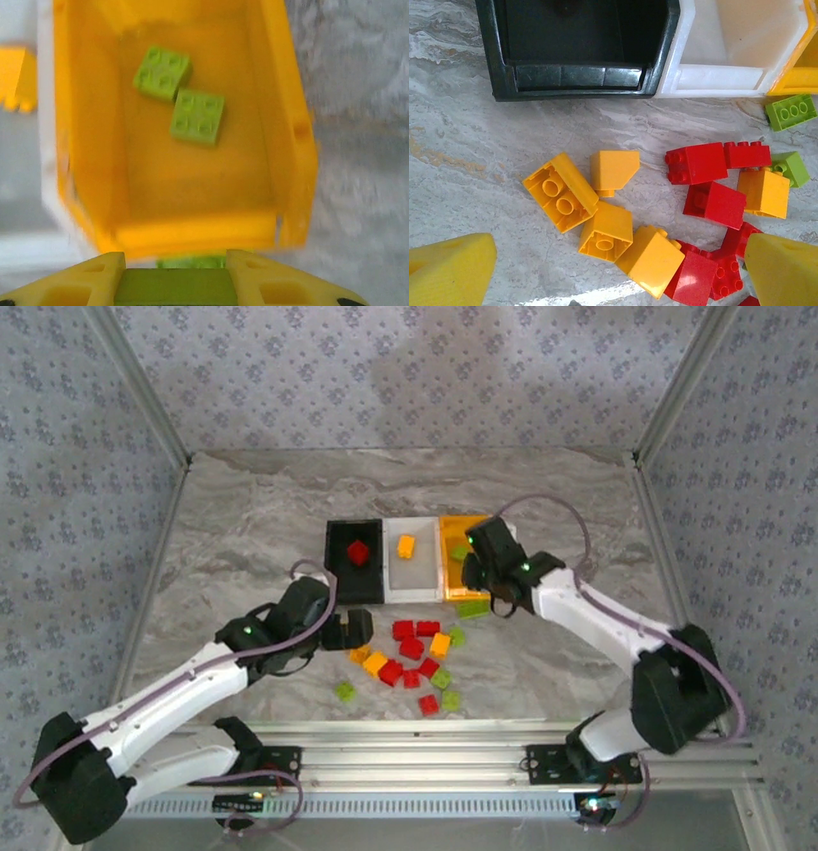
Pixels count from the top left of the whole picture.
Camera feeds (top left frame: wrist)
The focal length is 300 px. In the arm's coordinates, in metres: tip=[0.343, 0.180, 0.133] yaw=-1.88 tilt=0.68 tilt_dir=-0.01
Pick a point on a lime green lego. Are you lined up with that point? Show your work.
Lime green lego: at (175, 291)
Where the gripper would land if it went straight down: (174, 267)
Error right in the image ≈ 0.005 m
Error up in the image ≈ -0.003 m
Image right, in the arm's axes = (cos(yaw), sin(yaw)) = (cos(-1.88), sin(-1.88)) = (-0.304, -0.953)
Image up, in the arm's axes = (-sin(yaw), cos(yaw)) = (0.953, -0.304)
Move = error right · image right + error up · image up = 0.005 · (-0.304, -0.953) + (-0.003) · (0.953, -0.304) = (-0.004, -0.004) m
Goal = tip + move = (0.343, 0.180) + (-0.004, -0.004) = (0.339, 0.176) m
Length of the move = √((-0.004)² + (-0.004)²) = 0.006 m
Lined up (within 0.02 m)? 0.006 < 0.02, so yes
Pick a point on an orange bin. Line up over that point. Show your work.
Orange bin: at (194, 234)
Where the gripper would land if it went straight down: (174, 267)
Error right in the image ≈ -0.007 m, after correcting for the viewing angle (in raw pixels, the point is right of the landing spot)
Error up in the image ≈ 0.005 m
Image right, in the arm's axes = (cos(yaw), sin(yaw)) = (cos(-1.88), sin(-1.88)) = (-0.304, -0.953)
Image up, in the arm's axes = (-sin(yaw), cos(yaw)) = (0.953, -0.304)
Move = error right · image right + error up · image up = -0.007 · (-0.304, -0.953) + 0.005 · (0.953, -0.304) = (0.007, 0.005) m
Goal = tip + move = (0.343, 0.180) + (0.007, 0.005) = (0.350, 0.185) m
Length of the move = √(0.007² + 0.005²) = 0.009 m
Lined up before the move (within 0.02 m)? 0.009 < 0.02, so yes
